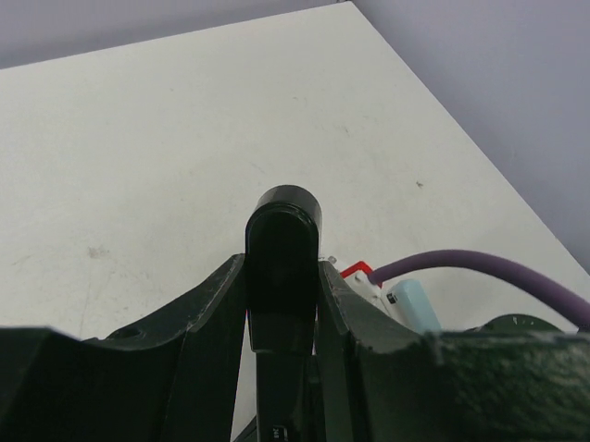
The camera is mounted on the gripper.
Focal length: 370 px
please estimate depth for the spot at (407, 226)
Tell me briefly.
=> In camera coordinates, the spot at (407, 226) has a depth of 20.6 in.
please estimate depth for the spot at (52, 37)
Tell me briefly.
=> In camera coordinates, the spot at (52, 37) has a depth of 17.4 in.
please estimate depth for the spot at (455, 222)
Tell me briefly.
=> In camera coordinates, the spot at (455, 222) has a depth of 21.9 in.
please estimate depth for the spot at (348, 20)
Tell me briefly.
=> In camera coordinates, the spot at (348, 20) has a depth of 27.3 in.
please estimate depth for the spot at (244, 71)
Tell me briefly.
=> In camera coordinates, the spot at (244, 71) has a depth of 21.5 in.
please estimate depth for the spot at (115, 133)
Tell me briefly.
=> In camera coordinates, the spot at (115, 133) has a depth of 17.1 in.
